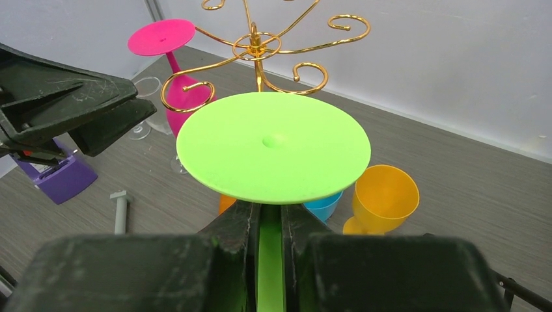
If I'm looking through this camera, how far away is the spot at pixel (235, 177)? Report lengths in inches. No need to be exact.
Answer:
4
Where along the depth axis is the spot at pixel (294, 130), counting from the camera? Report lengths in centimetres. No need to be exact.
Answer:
12
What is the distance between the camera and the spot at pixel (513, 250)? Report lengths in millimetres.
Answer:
484
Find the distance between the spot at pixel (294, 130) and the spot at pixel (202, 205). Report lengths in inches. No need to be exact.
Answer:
19
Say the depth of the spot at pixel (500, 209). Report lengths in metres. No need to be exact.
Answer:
0.53
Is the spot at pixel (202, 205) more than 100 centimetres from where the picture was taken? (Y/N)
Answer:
N
